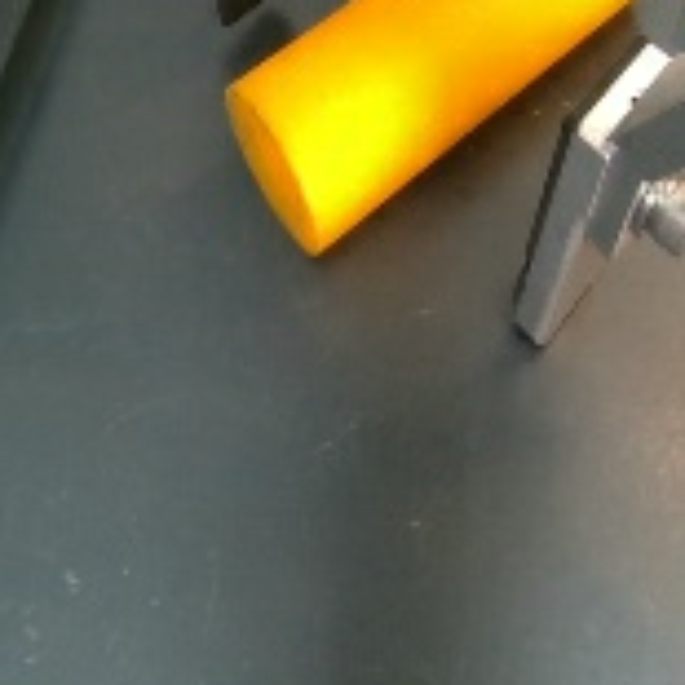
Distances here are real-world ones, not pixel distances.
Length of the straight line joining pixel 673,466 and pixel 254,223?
~3.4 inches
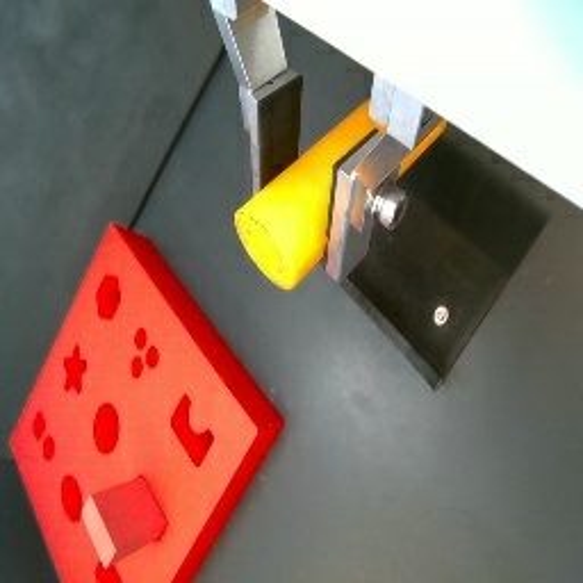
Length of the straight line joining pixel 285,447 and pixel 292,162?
~8.3 inches
